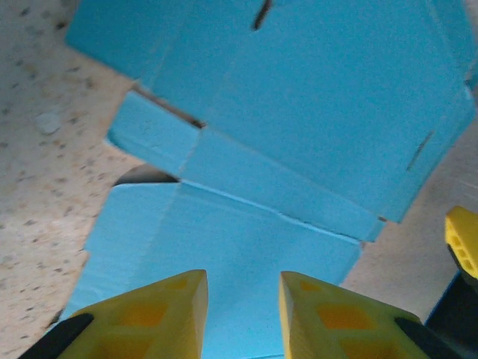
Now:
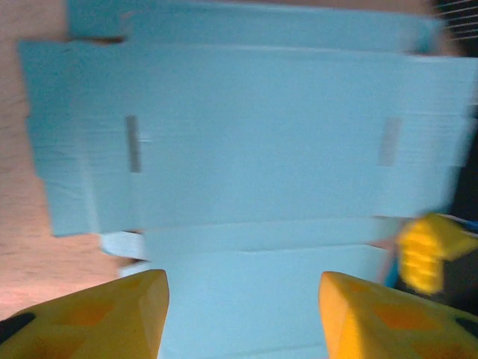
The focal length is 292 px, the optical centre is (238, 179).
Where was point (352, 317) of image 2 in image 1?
on the gripper
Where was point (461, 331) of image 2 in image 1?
on the gripper
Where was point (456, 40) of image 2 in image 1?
out of view
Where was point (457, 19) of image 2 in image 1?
out of view
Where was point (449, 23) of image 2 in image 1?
out of view
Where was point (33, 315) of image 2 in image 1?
on the gripper
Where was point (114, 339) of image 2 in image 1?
on the gripper
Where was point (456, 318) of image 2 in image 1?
on the gripper
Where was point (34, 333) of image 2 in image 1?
on the gripper
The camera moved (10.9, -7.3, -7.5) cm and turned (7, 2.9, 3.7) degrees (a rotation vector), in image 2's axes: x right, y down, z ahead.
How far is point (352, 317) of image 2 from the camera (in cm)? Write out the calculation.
In image 1: it moves with the camera, so can't triangulate
Estimated depth ≈ 6.5 cm
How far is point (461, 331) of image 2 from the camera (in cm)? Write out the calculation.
In image 1: it moves with the camera, so can't triangulate
Estimated depth ≈ 5.7 cm
